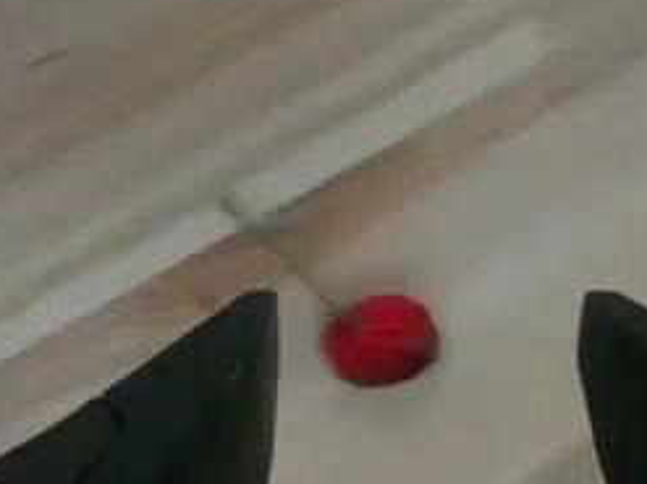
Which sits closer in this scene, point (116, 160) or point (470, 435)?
point (116, 160)

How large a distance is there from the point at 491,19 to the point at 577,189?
0.044 metres

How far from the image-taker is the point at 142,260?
6.42 inches

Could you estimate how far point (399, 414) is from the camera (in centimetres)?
19.3

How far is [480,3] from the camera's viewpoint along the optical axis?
15.7 centimetres

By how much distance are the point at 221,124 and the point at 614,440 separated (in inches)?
3.58

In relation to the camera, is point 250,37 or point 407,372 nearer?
point 250,37

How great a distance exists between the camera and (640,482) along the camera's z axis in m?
0.088

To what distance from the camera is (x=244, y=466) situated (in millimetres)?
87

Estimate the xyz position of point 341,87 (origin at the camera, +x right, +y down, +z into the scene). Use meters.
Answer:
(0.004, -0.029, 0.158)

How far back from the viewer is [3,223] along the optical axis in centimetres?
15.4

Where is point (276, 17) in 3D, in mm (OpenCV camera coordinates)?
(-8, -40, 149)

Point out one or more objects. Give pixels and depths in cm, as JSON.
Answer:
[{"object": "red berry", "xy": [381, 341], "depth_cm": 16.7}]

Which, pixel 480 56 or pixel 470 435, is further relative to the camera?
pixel 470 435

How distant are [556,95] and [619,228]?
3.7 centimetres

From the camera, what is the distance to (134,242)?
0.528ft

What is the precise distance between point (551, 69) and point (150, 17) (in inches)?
3.08

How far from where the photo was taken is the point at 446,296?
0.183 metres
